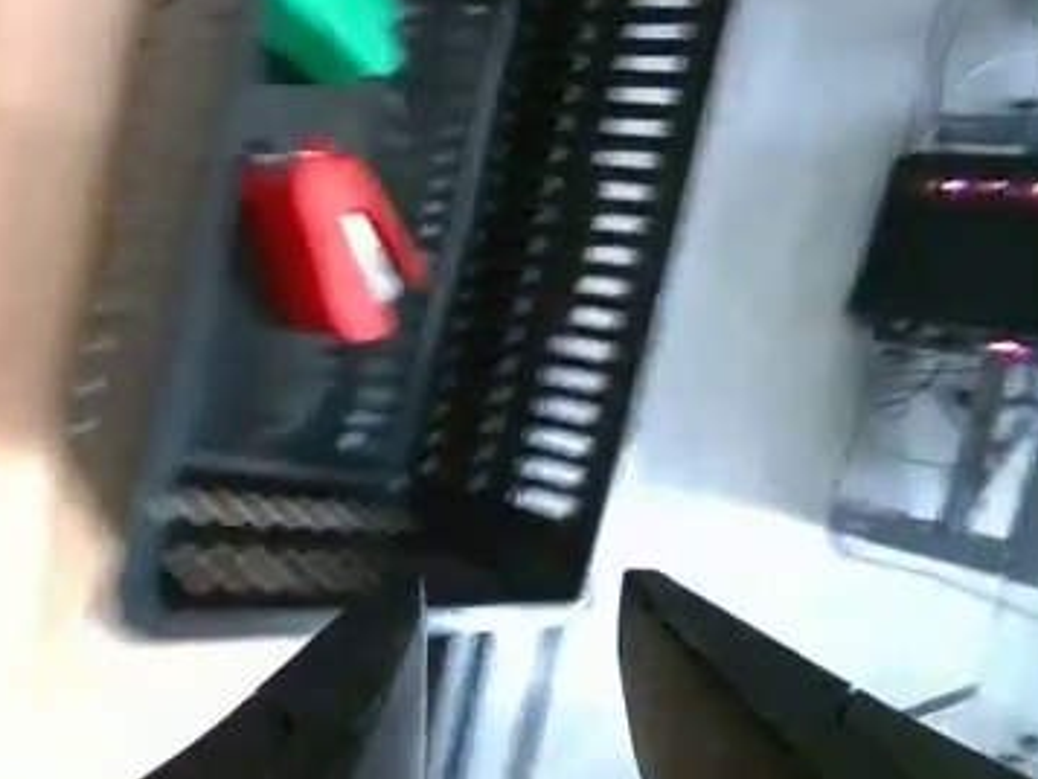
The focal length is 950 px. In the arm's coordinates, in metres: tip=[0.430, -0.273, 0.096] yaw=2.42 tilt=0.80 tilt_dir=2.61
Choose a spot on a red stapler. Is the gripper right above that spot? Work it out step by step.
Red stapler: at (327, 236)
Where the gripper would land: (129, 467)
Error right in the picture ≈ 0.030 m
Error up in the picture ≈ 0.043 m
Picture right, in the arm's axes = (cos(yaw), sin(yaw)) = (cos(2.42), sin(2.42)) = (-0.751, 0.661)
Picture up, in the arm's axes = (-sin(yaw), cos(yaw)) = (-0.661, -0.751)
Move = error right × picture right + error up × picture up = 0.030 × (-0.751, 0.661) + 0.043 × (-0.661, -0.751) = (-0.051, -0.012) m
New position = tip + move = (0.430, -0.273) + (-0.051, -0.012) = (0.379, -0.285) m
Length of the move = √((-0.051)² + (-0.012)²) = 0.052 m
Lined up (within 0.02 m)? 0.052 ≥ 0.02, so no
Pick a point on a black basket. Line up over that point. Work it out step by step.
Black basket: at (341, 420)
Where the gripper would land: (129, 467)
Error right in the picture ≈ 0.049 m
Error up in the picture ≈ 0.003 m
Picture right, in the arm's axes = (cos(yaw), sin(yaw)) = (cos(2.42), sin(2.42)) = (-0.751, 0.661)
Picture up, in the arm's axes = (-sin(yaw), cos(yaw)) = (-0.661, -0.751)
Move = error right × picture right + error up × picture up = 0.049 × (-0.751, 0.661) + 0.003 × (-0.661, -0.751) = (-0.039, 0.030) m
New position = tip + move = (0.430, -0.273) + (-0.039, 0.030) = (0.391, -0.243) m
Length of the move = √((-0.039)² + 0.030²) = 0.049 m
Lined up to begin with (within 0.02 m)? 0.049 ≥ 0.02, so no
